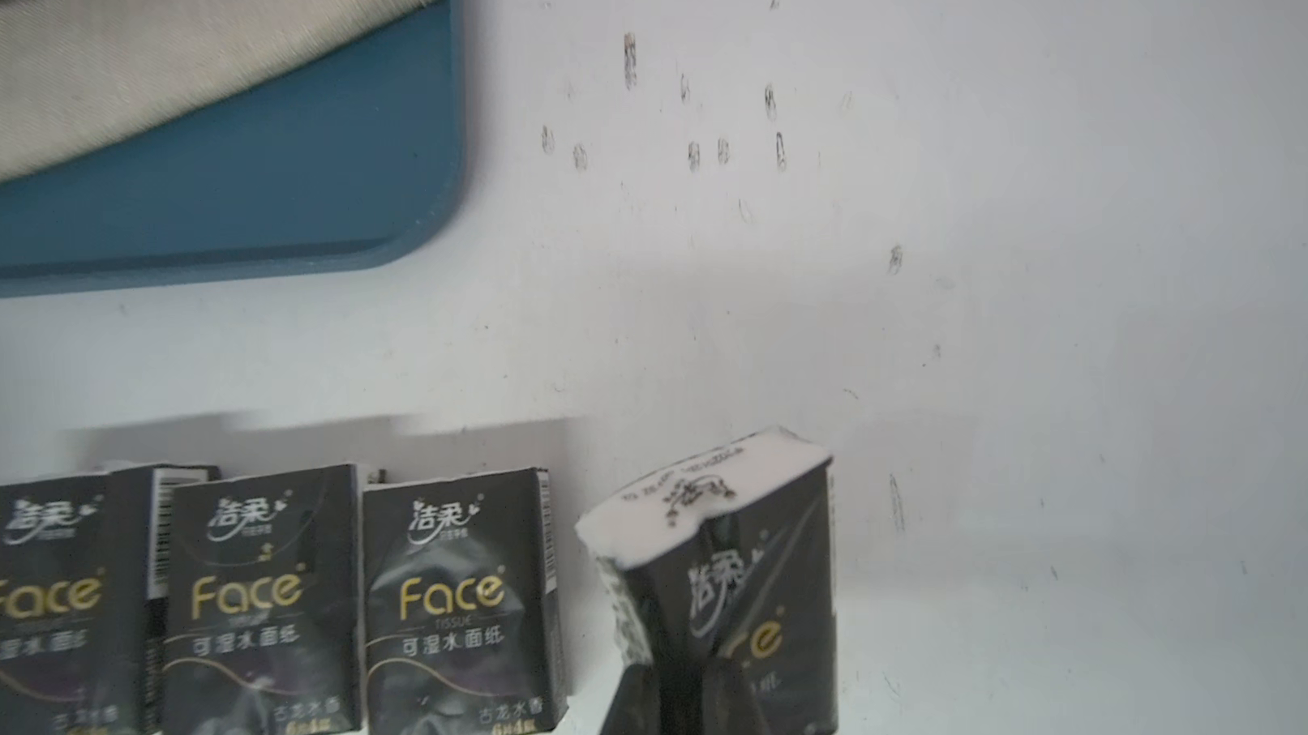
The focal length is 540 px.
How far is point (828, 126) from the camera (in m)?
0.191
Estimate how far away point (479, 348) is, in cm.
17.3
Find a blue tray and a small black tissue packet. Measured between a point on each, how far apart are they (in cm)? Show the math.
Blue tray: at (309, 176), depth: about 17.5 cm
Small black tissue packet: at (465, 659), depth: about 13.8 cm
Difference in the image plane: about 14.1 cm
Depth difference = 17.5 - 13.8 = 3.7 cm
Distance = sqrt(difference in the image plane^2 + depth difference^2) = sqrt(14.1^2 + 3.7^2) = 14.6 cm
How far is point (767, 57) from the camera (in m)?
0.195
